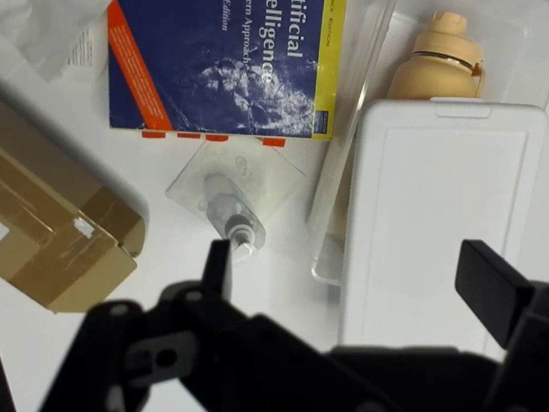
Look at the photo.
Operator: From where this photo was taken, how far away is the thin pale sheet at (x=278, y=181), in cm? Return JSON.
Robot: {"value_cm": 53.3}
Operator: How far from point (x=522, y=189) is the book at (x=221, y=63), in cm? Return JSON.
Robot: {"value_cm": 34.7}
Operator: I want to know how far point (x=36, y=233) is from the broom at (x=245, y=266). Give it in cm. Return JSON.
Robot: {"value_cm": null}
Operator: Locate a white lid with one point. Return JSON.
Robot: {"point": [438, 229]}
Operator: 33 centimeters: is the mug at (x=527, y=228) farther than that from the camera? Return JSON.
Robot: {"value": null}
